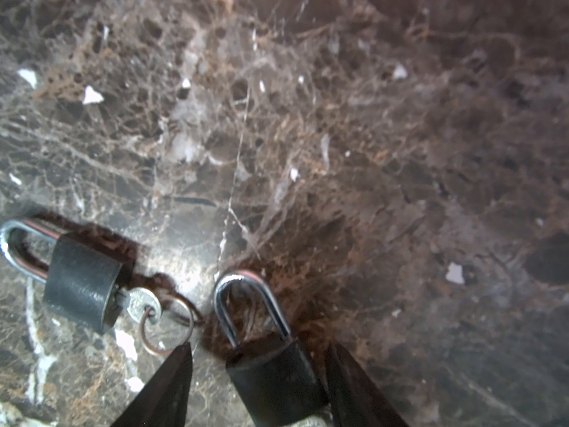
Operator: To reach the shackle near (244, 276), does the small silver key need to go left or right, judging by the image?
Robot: right
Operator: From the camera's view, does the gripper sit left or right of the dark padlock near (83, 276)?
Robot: right
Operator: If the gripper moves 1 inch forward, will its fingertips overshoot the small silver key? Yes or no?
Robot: Yes.
